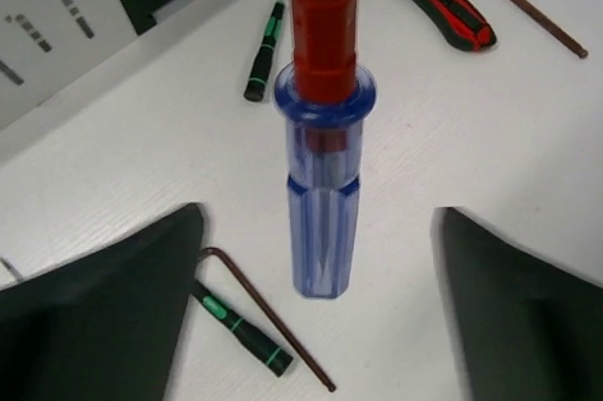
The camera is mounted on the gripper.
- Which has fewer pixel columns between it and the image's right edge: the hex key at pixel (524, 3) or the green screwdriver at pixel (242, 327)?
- the hex key
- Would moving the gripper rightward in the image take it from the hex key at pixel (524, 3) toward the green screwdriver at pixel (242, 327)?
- no
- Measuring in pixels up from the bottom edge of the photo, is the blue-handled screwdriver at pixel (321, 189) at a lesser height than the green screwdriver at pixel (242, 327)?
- no
